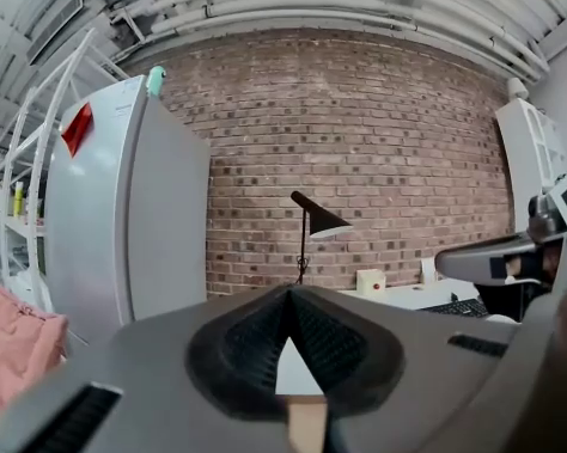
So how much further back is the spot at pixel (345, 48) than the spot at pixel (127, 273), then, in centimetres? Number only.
44.6
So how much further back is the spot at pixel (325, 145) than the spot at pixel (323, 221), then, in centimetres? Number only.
33.8
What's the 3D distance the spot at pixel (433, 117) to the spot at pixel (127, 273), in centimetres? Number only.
168.1
